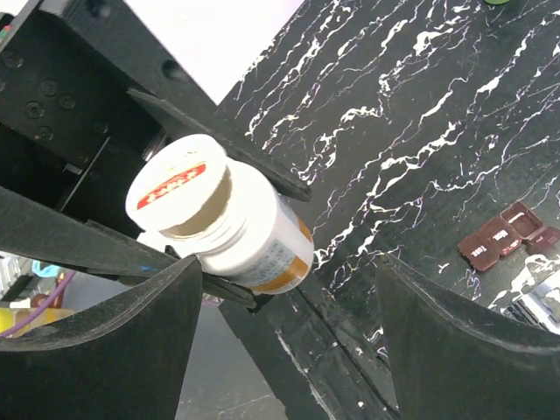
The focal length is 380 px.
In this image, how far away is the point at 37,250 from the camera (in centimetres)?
13.5

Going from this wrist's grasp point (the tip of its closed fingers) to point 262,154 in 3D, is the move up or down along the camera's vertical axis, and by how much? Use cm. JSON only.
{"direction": "up", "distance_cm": 4.5}

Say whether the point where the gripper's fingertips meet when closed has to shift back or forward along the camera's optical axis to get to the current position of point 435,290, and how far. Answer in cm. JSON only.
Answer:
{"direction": "back", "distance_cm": 4.7}

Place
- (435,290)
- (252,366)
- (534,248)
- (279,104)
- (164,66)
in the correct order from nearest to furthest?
(435,290) → (164,66) → (534,248) → (252,366) → (279,104)

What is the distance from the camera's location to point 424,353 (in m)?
0.092

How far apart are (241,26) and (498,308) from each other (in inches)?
24.61

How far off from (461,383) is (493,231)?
15.89 inches

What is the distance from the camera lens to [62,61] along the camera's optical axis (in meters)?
0.142

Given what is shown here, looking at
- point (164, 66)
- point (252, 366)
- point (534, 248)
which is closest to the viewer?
point (164, 66)

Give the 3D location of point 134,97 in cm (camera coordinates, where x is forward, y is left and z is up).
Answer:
(15.9, 6.0, 4.6)

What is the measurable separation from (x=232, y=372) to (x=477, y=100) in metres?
0.516

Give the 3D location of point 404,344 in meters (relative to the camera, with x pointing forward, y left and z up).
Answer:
(0.109, -0.036, -0.039)

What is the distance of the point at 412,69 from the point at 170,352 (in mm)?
550

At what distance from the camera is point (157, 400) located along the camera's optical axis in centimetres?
9.9

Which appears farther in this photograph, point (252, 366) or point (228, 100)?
point (228, 100)

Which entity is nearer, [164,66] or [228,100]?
[164,66]

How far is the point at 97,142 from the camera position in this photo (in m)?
0.166

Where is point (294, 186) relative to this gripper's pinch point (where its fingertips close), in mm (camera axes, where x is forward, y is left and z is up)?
(28, -4, 31)

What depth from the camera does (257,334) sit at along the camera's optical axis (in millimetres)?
563

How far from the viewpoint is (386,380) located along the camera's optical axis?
1.503 feet

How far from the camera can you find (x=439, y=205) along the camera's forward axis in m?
0.477

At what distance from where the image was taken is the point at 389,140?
0.536m

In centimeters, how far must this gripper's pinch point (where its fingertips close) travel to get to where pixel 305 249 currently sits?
5.0

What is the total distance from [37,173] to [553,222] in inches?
18.73

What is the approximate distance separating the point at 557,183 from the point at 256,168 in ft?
1.340

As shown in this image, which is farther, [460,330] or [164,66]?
[164,66]

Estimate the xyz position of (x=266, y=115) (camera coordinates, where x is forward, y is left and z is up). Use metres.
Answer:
(0.671, 0.024, 0.167)
